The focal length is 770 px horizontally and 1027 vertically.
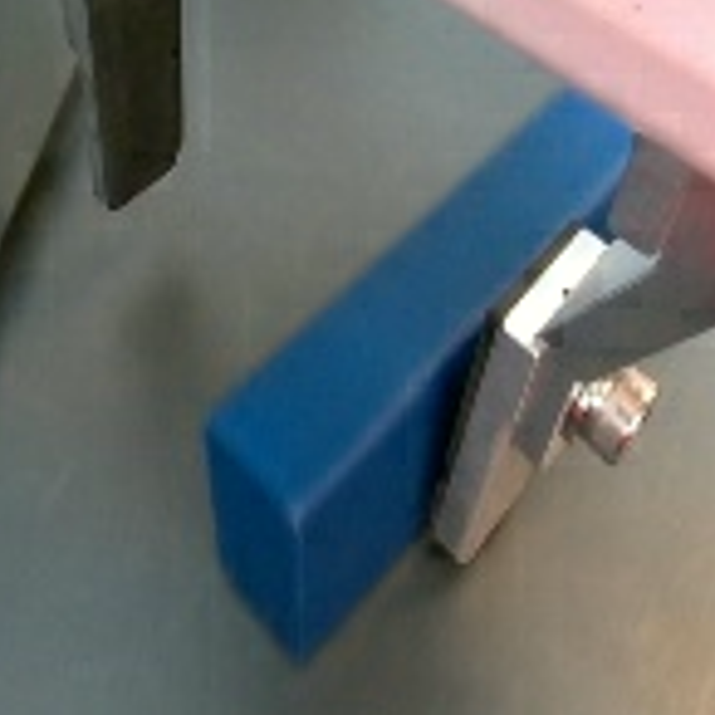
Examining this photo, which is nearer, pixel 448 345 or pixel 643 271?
pixel 643 271

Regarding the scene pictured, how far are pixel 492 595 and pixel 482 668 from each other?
0.036ft

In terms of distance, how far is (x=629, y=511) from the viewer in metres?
0.145

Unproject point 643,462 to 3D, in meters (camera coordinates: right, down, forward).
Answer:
(0.053, 0.015, 0.151)

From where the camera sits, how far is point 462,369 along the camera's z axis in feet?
0.422

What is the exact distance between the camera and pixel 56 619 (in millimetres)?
126

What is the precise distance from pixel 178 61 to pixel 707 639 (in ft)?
0.425

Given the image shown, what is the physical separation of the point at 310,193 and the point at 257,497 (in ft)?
0.319

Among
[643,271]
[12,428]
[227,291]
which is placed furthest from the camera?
[227,291]

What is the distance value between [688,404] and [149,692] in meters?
0.110

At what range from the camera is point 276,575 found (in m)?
0.114

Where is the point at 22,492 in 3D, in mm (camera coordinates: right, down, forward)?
(-65, 19, 140)

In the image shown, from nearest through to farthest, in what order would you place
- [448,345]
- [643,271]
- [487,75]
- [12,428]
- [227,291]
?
[643,271] → [448,345] → [12,428] → [227,291] → [487,75]

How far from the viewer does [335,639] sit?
127mm

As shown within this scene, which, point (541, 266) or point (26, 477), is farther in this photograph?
point (26, 477)

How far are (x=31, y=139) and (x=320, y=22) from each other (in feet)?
0.303

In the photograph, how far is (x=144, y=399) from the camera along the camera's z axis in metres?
0.154

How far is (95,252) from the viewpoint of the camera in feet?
0.585

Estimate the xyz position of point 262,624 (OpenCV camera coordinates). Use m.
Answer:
(-0.016, 0.034, 0.128)

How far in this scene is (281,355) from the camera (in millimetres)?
116

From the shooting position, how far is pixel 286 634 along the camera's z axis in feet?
0.396

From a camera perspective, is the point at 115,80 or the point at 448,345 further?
the point at 115,80

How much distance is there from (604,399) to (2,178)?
0.449 feet
